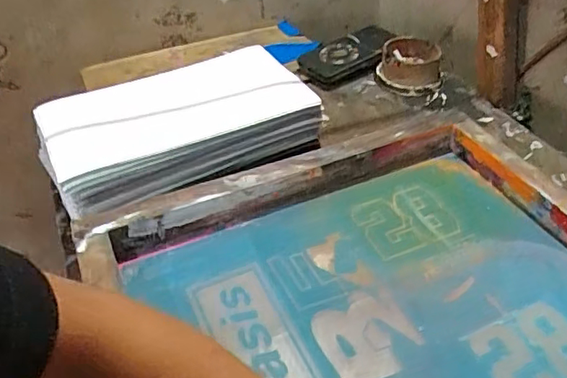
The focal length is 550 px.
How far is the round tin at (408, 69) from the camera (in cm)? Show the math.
Edge pixels: (374, 71), (441, 71)
Real span ≈ 9.7 cm
Apparent span = 441 − 374 = 67 px
Distance = focal length × real span / apparent span = 550 × 9.7 / 67 = 79.6 cm
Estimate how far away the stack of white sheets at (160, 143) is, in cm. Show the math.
Edge pixels: (45, 169), (309, 87)
Real span ≈ 31.5 cm
Apparent span = √((309 − 45)² + (169 − 87)²) = 276 px
Distance = focal length × real span / apparent span = 550 × 31.5 / 276 = 62.8 cm
